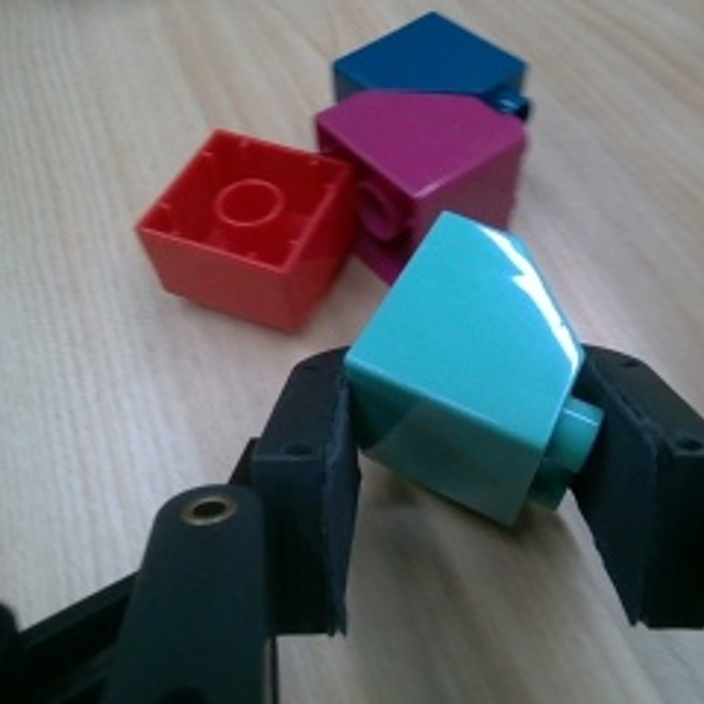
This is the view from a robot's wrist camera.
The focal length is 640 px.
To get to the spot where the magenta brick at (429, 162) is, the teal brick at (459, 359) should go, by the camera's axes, 0.2 centimeters left, 3.6 centimeters up and 4.1 centimeters forward.
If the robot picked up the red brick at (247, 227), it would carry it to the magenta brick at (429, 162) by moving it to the right in the frame.
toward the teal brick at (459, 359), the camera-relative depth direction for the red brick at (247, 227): closer
